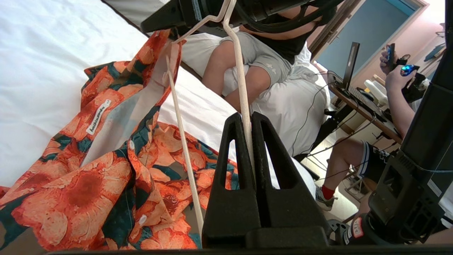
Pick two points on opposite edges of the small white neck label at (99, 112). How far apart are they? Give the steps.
Actual size ≈ 5.2 cm
Edge pixels: (89, 133), (107, 99)
Size in pixels = √((107 - 89)² + (133 - 99)²) = 38 px
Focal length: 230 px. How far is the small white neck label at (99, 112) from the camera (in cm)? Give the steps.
Distance = focal length × actual size / size in pixels = 230 × 5.2 / 38 = 31.5 cm
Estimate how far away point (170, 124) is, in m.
0.458
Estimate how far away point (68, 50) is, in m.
0.506
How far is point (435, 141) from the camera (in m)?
0.322
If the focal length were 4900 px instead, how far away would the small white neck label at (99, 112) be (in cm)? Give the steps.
Distance = focal length × actual size / size in pixels = 4900 × 5.2 / 38 = 670.5 cm
